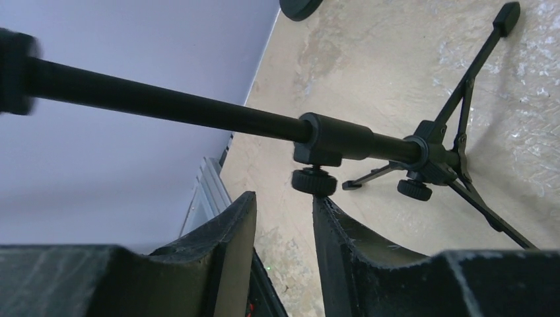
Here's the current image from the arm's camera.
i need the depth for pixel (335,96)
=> 0.341 m
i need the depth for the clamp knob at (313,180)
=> 0.132 m
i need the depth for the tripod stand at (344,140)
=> 0.135 m
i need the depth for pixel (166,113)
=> 0.104 m
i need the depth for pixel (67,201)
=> 0.558 m
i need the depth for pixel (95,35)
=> 0.431 m
